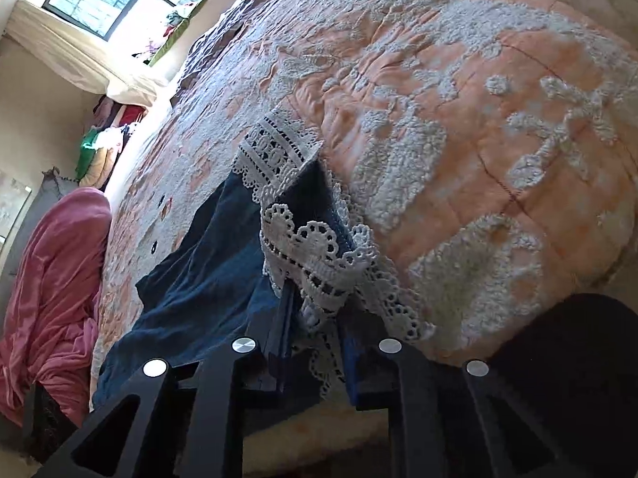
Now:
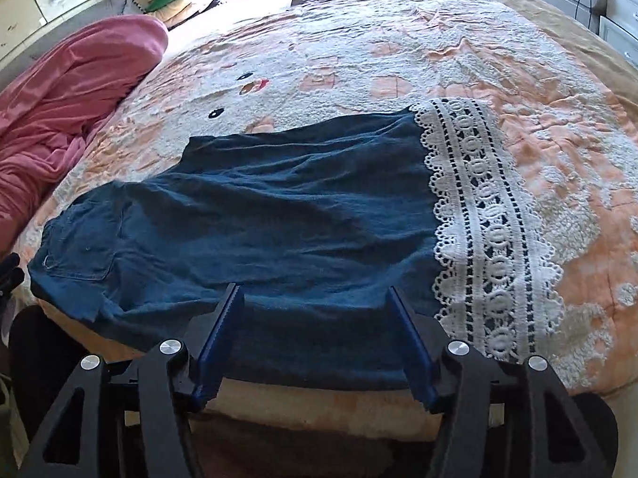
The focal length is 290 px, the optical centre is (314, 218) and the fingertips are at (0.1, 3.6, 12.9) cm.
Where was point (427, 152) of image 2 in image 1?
[251, 190]
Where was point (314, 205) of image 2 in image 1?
[206, 291]
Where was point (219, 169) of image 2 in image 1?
[162, 296]
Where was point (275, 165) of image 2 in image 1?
[182, 273]
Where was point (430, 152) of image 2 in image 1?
[253, 188]
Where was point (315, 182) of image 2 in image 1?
[201, 271]
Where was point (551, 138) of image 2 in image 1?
[368, 80]
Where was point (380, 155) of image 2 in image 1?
[225, 219]
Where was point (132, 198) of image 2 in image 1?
[130, 349]
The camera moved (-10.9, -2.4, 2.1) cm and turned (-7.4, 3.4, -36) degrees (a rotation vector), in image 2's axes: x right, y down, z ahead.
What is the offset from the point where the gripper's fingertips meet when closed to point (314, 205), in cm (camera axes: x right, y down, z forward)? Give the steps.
Match in image 1: (206, 291)
Lens distortion: too large to triangulate
Estimated depth ≈ 19.1 cm
Right of the camera = (x − centre x) × depth / focal length = (314 − 314) × 19.1 / 290 = 0.0 cm
Down from the camera = (y − centre y) × depth / focal length = (205 − 218) × 19.1 / 290 = -0.9 cm
Offset = (right, down, depth) − fingertips = (0.0, -0.9, 19.1) − (0.1, 3.6, 12.9) = (-0.1, -4.5, 6.2) cm
If I closed now, would that point be between the fingertips? no
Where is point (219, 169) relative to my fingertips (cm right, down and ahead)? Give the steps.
Match in image 1: (162, 296)
Lens distortion: too large to triangulate
Estimated depth ≈ 26.2 cm
Right of the camera ≈ -9.0 cm
Down from the camera ≈ -4.7 cm
Offset = (right, down, depth) − fingertips = (-9.0, -4.7, 26.2) − (0.1, 3.6, 12.9) = (-9.1, -8.3, 13.3) cm
If I closed now, would that point be between the fingertips? no
